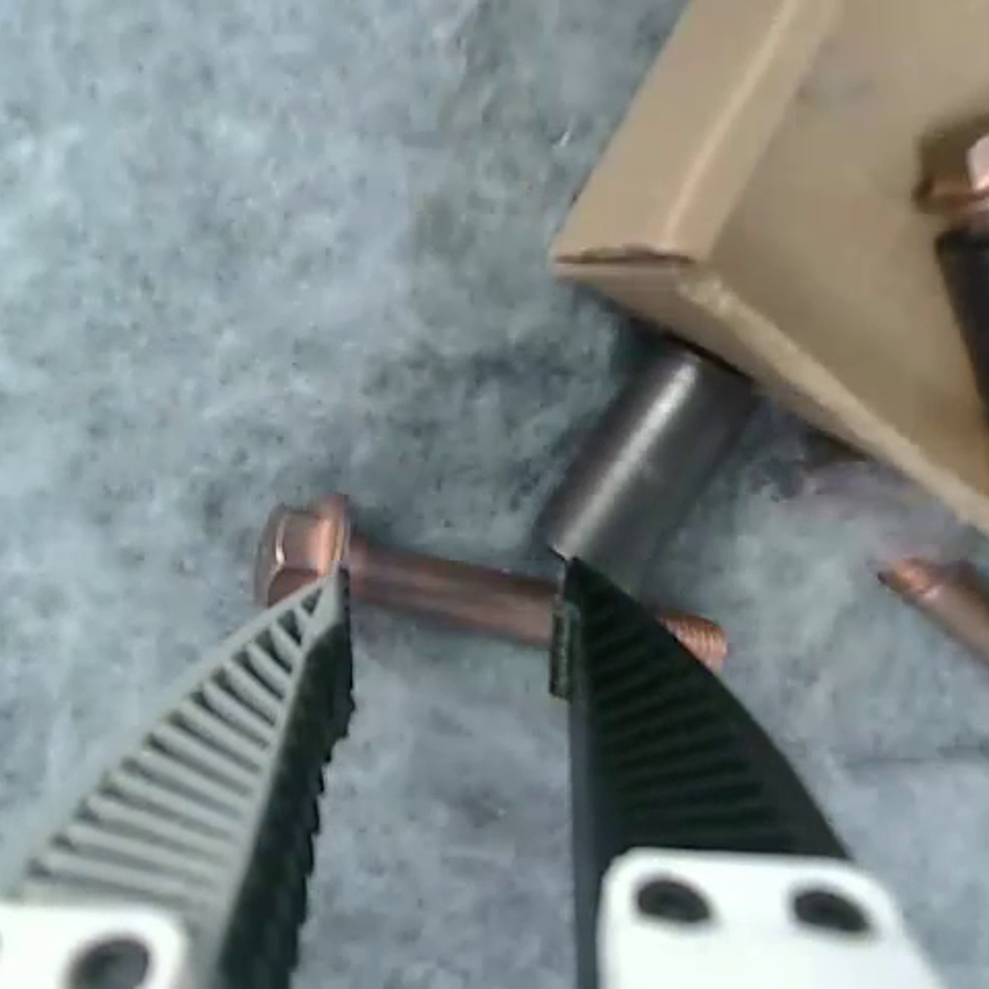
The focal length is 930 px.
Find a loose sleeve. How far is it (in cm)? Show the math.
Pixel: (643, 464)
Opposite edges: (583, 559), (713, 361)
Size in pixels = sqrt((713 - 583)**2 + (559 - 361)**2) = 237 px
True size ~ 3.2 cm
Distance = focal length * true size / size in pixels = 930 * 3.2 / 237 = 12.6 cm
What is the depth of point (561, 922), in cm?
15.0
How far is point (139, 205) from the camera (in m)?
0.120
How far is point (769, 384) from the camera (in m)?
0.122
